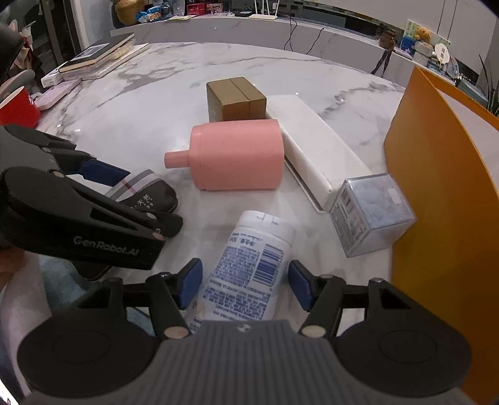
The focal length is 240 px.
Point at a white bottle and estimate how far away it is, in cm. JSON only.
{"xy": [249, 271], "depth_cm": 13.5}
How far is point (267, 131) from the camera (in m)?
0.173
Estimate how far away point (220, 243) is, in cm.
17.7
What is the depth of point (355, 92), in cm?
34.3
